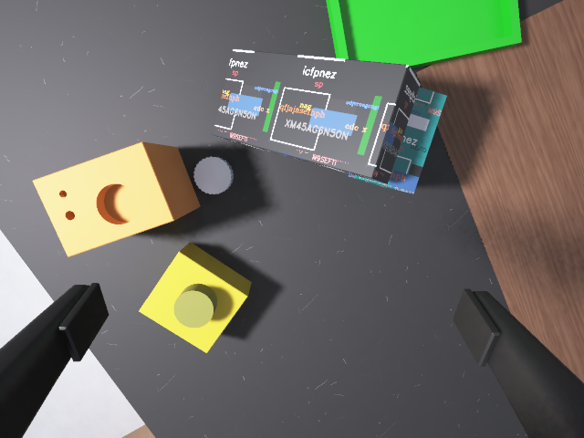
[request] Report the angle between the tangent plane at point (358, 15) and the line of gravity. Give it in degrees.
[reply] ~90°
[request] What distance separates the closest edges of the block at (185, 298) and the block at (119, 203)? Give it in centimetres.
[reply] ~2.6 cm
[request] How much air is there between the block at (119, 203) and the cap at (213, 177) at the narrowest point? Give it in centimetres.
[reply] ~0.6 cm
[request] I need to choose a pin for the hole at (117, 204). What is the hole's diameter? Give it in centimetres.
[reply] ~2.6 cm
